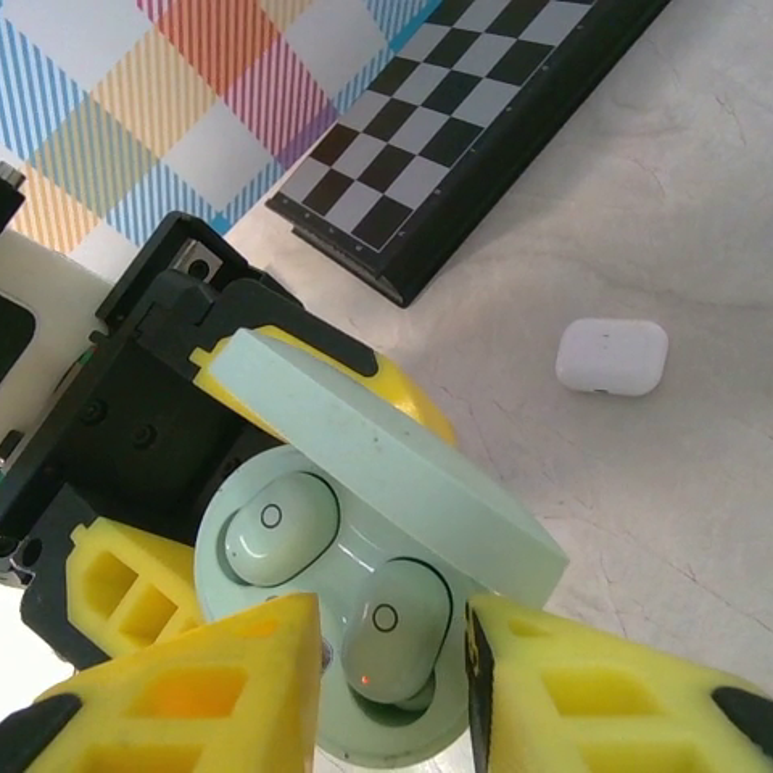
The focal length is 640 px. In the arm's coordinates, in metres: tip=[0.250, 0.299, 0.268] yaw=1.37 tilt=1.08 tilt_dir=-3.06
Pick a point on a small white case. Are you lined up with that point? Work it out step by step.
Small white case: pixel (612, 355)
Where the gripper would land, going straight down: (393, 627)
Gap right in the image ≈ 0.020 m
Gap up in the image ≈ 0.183 m
Image right, in the arm's axes = (cos(yaw), sin(yaw)) = (cos(1.37), sin(1.37)) = (0.199, 0.980)
Image up, in the arm's axes = (-sin(yaw), cos(yaw)) = (-0.980, 0.199)
Move = gap right × image right + gap up × image up = 0.020 × (0.199, 0.980) + 0.183 × (-0.980, 0.199) = (-0.175, 0.056) m
New position = tip + move = (0.250, 0.299) + (-0.175, 0.056) = (0.075, 0.355) m
Distance to move = √((-0.175)² + 0.056²) = 0.184 m
Lined up (within 0.02 m)? 0.184 ≥ 0.02, so no
